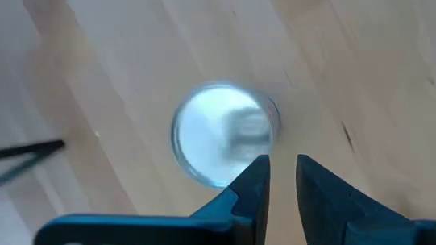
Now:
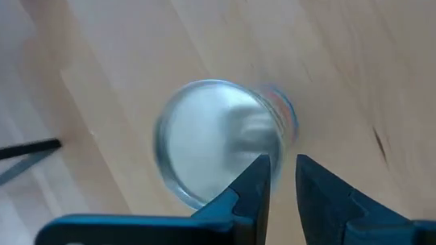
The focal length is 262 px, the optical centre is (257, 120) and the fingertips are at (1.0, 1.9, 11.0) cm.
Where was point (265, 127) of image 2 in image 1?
[261, 124]
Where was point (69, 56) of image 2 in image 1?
[74, 64]
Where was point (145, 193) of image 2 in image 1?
[149, 191]
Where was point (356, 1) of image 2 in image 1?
[327, 22]
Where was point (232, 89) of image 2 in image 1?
[234, 92]
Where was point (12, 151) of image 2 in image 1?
[14, 151]
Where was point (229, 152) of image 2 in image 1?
[231, 147]
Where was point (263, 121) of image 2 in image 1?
[259, 119]
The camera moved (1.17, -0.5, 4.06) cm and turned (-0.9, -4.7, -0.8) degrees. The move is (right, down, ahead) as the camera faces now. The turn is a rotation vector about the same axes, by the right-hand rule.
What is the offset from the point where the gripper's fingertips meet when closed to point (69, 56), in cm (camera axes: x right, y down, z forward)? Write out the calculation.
Match in image 1: (74, 64)
Lens distortion: small
Corrected for the turn = (74, 64) rotated by (0.9, 4.7, 0.8) degrees = (105, 60)
Parallax in x = 105 - 69 = 36 px
Pixels from centre = 105 - 257 = -152 px
Depth = (focal length × move right - pixels from centre × move ahead) / parallax = (262 × 1.17 - (-152) × 4.06) / 36 = (306.54 - (-617.12)) / 36 = 923.66 / 36 = 25.7 cm
Right of the camera ≈ -18.7 cm
Down from the camera ≈ -6.3 cm
Offset = (right, down, depth) - fingertips = (-18.7, -6.3, 25.7) - (1.0, 1.9, 11.0) = (-19.7, -8.2, 14.7) cm
Is that point where the fingertips would close? no
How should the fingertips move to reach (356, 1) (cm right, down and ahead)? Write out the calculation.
Match in image 1: (327, 22)
Lens distortion: small
Corrected for the turn = (327, 22) rotated by (0.9, 4.7, 0.8) degrees = (353, 16)
Parallax in y = 16 - 1 = 15 px
Pixels from centre = 16 - 120 = -104 px
Depth = (focal length × move down - pixels from centre × move ahead) / parallax = (262 × (-0.5) - (-104) × 4.06) / 15 = (-131 - (-422.24)) / 15 = 291.24 / 15 = 19.4 cm
Right of the camera = (x - centre x) × depth / focal length = (356 - 257) × 19.4 / 262 = 7.3 cm
Down from the camera = (y - centre y) × depth / focal length = (1 - 120) × 19.4 / 262 = -8.8 cm
Offset = (right, down, depth) - fingertips = (7.3, -8.8, 19.4) - (1.0, 1.9, 11.0) = (6.3, -10.7, 8.4) cm
Is that point where the fingertips would close? no
